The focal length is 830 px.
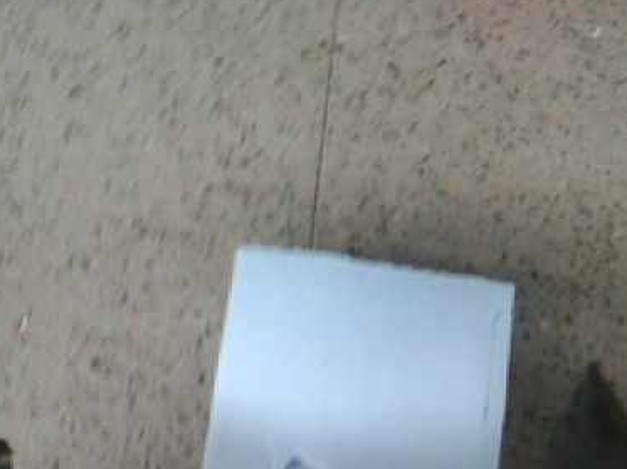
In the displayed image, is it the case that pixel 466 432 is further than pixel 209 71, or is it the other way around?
pixel 209 71

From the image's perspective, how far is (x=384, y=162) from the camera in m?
0.248

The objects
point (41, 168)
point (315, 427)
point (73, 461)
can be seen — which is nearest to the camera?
point (315, 427)

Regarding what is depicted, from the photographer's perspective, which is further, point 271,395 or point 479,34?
point 479,34

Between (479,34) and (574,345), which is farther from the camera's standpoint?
(479,34)

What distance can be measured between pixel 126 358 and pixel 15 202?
0.057 meters

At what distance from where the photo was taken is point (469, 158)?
0.249m

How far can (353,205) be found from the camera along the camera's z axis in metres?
0.244

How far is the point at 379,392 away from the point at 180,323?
0.080 metres

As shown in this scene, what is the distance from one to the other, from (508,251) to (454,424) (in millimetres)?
84

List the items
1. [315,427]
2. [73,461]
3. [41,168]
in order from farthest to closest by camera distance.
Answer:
1. [41,168]
2. [73,461]
3. [315,427]

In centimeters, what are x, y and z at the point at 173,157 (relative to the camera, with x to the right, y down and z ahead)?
(-4.1, -2.3, 24.5)

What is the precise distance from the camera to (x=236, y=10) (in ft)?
0.849

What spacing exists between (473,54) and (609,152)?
50mm

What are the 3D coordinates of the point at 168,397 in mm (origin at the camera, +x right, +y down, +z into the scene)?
(-40, 45, 226)

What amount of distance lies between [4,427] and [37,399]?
12mm

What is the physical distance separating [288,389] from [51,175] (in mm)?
113

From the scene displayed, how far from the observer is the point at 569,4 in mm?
264

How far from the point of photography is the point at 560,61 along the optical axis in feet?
0.849

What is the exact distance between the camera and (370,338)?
17.4cm

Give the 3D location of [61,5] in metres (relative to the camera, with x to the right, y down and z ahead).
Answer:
(-0.078, -0.071, 0.256)

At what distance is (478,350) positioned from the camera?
0.175m

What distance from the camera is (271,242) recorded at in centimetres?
23.9
